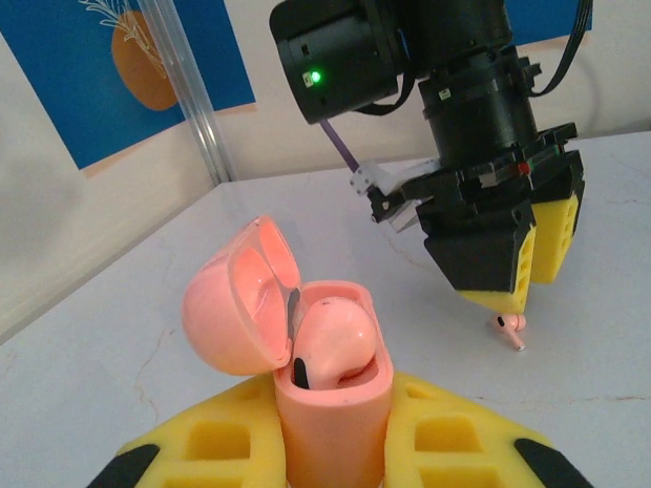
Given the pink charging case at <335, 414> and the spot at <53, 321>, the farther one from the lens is the spot at <53, 321>.
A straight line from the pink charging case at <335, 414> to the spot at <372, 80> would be 201 mm long.
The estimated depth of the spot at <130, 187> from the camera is 666 mm.
